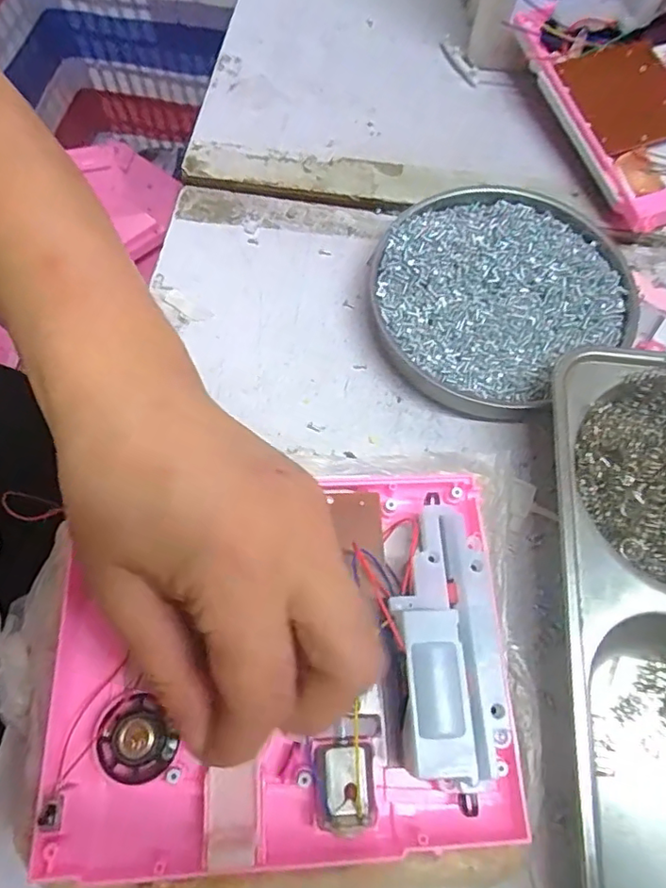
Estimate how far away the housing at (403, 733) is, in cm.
20.5
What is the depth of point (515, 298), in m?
0.30
